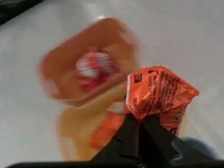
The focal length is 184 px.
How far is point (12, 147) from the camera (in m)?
0.312
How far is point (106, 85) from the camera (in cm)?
27.5
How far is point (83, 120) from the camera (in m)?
0.283
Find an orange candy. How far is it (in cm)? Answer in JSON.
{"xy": [160, 98], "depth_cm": 9.9}
